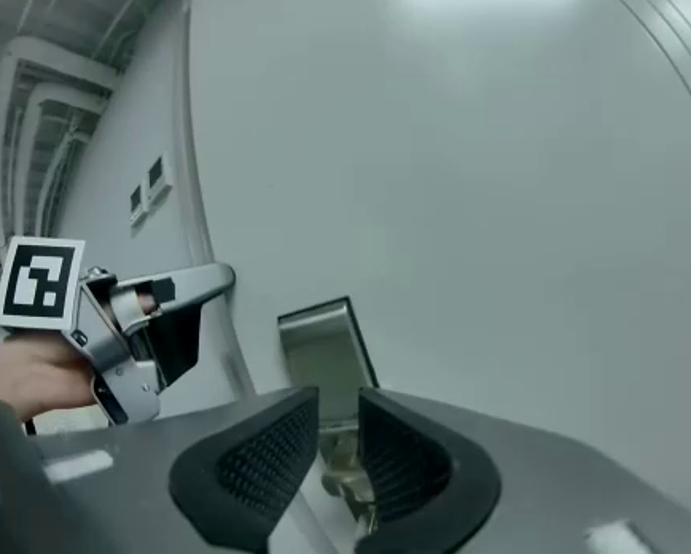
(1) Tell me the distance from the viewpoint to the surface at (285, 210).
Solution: approximately 0.209 m
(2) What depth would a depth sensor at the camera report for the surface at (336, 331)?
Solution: approximately 0.189 m
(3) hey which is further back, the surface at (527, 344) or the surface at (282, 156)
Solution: the surface at (282, 156)
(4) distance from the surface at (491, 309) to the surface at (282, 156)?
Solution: approximately 0.221 m
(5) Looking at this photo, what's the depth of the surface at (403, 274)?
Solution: approximately 0.180 m
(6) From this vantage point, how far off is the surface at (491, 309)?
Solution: approximately 0.161 m
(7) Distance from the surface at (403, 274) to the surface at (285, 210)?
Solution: approximately 0.118 m
